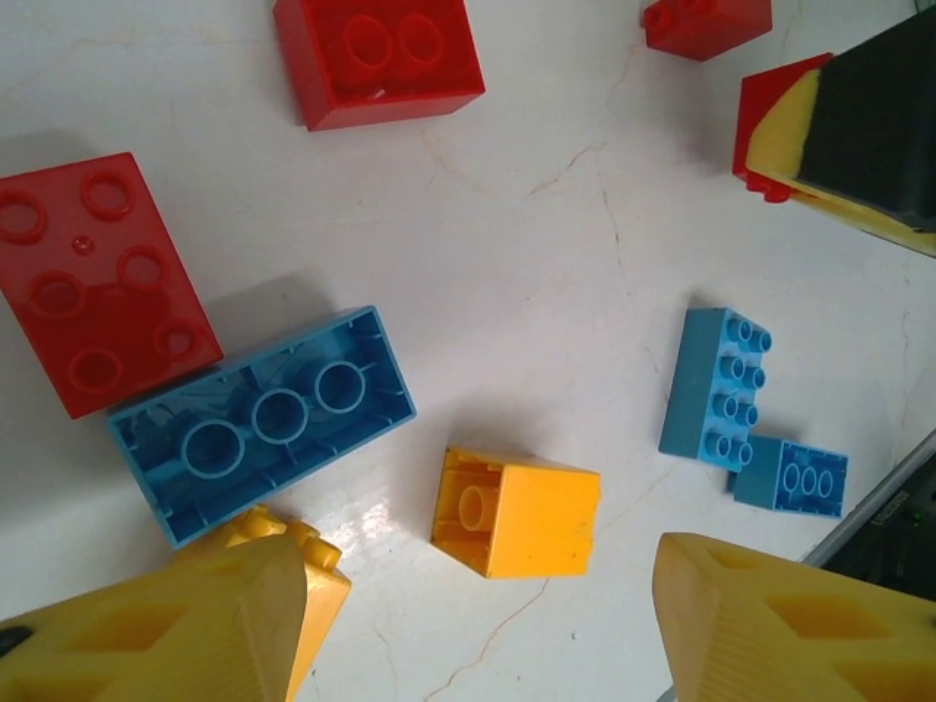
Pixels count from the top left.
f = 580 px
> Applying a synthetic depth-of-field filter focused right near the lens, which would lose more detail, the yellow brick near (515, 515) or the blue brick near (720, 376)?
the blue brick
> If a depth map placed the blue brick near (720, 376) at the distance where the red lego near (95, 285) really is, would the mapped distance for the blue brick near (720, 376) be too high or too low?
too low
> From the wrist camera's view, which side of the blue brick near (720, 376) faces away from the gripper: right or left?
right
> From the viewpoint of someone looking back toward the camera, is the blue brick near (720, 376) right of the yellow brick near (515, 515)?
no
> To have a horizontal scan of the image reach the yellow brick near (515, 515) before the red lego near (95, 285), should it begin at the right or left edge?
right
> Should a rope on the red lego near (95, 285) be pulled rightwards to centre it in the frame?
yes
